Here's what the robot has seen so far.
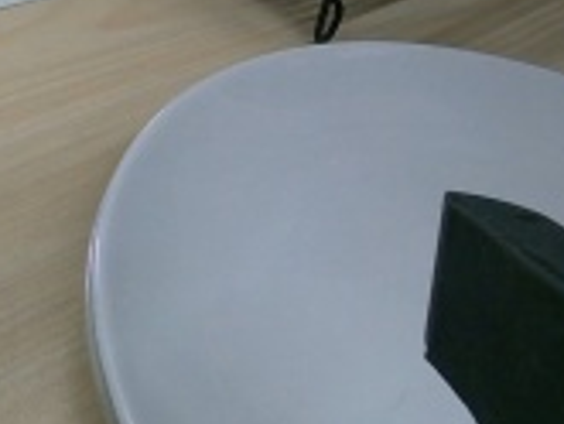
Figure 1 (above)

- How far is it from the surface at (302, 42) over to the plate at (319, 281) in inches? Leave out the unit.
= 4.7
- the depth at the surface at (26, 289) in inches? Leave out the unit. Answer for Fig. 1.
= 6.5
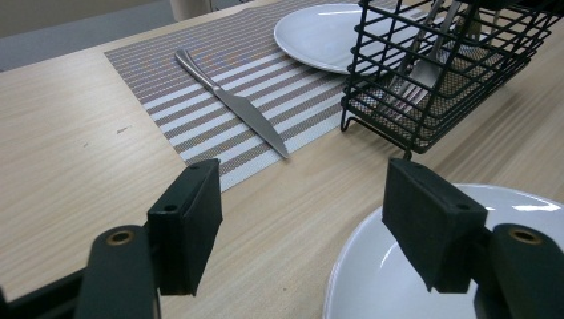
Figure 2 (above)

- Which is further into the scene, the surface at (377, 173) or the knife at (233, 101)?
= knife at (233, 101)
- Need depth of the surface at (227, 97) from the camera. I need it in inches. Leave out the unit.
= 11.6
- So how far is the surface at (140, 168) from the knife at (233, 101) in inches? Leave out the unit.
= 4.3
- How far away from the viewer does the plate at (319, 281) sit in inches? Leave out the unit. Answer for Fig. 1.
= 7.4
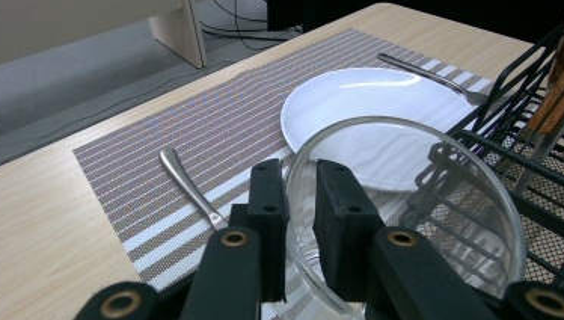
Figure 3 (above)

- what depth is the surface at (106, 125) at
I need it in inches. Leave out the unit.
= 14.8
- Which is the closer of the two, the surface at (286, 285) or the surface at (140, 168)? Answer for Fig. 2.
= surface at (286, 285)
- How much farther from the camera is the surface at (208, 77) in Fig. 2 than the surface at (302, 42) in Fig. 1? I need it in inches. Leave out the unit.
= 1.8
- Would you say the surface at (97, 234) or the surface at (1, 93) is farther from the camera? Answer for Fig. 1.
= surface at (1, 93)
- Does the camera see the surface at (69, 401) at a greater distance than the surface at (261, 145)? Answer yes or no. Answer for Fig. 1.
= No.
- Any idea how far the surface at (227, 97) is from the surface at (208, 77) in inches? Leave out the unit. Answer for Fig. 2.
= 1.9
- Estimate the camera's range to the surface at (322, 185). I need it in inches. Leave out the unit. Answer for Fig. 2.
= 8.8
